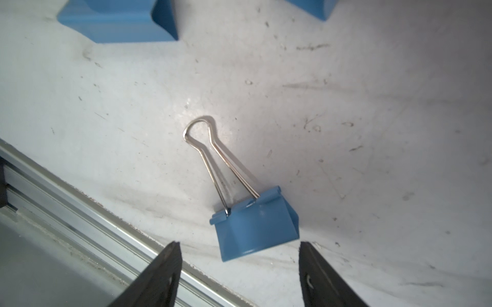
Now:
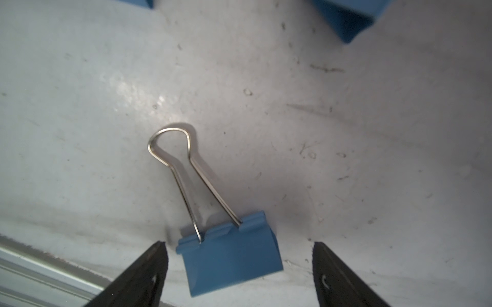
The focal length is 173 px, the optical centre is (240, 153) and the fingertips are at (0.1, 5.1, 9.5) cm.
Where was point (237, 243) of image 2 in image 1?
[256, 215]
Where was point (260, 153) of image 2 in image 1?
[268, 132]
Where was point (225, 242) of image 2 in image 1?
[246, 214]
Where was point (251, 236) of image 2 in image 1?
[267, 208]
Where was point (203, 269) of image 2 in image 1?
[230, 237]
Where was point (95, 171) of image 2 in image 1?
[154, 160]
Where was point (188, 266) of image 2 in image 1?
[219, 235]
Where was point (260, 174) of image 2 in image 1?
[271, 152]
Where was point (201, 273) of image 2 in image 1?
[229, 240]
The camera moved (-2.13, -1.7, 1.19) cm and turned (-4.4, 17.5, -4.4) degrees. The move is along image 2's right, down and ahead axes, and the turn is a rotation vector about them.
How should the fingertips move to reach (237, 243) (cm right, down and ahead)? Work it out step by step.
Match in image 1: (256, 215)
Lens distortion: small
With the camera's turn undone = (256, 215) rotated by (4.4, -17.5, 4.4) degrees = (198, 201)
Shift in y = 201 − 243 = -42 px
Pixels from centre = 201 − 153 = 48 px
Depth = (focal length × move down − pixels from centre × move ahead) ÷ shift = (173 × (-1.7) − 48 × 1.19) ÷ (-42) = (-294.1 − 57.12) ÷ (-42) = -351.22 ÷ (-42) = 8.4 cm
Right of the camera ≈ -0.2 cm
Down from the camera ≈ 4.0 cm
Offset = (right, down, depth) − fingertips = (-0.2, 4.0, 8.4) − (0.1, 5.1, 9.5) = (-0.3, -1.1, -1.1) cm
Would the fingertips close on that exact spot? maybe
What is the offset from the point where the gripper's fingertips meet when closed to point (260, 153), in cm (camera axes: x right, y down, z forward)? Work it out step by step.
Match in image 1: (268, 132)
Lens distortion: small
With the camera's turn undone = (268, 132) rotated by (4.4, -17.5, 4.4) degrees = (217, 119)
Shift in x = 217 − 260 = -43 px
Pixels from centre = 217 − 240 = -23 px
Depth = (focal length × move right − pixels from centre × move ahead) ÷ shift = (173 × (-2.13) − (-23) × 1.19) ÷ (-43) = (-368.49 − (-27.37)) ÷ (-43) = -341.12 ÷ (-43) = 7.9 cm
Right of the camera = (x − centre x) × depth ÷ focal length = (260 − 240) × 7.9 ÷ 173 = 0.9 cm
Down from the camera = (y − centre y) × depth ÷ focal length = (153 − 153) × 7.9 ÷ 173 = 0.0 cm
Offset = (right, down, depth) − fingertips = (0.9, 0.0, 7.9) − (0.1, 5.1, 9.5) = (0.8, -5.1, -1.6) cm
Would the fingertips close on that exact spot? no
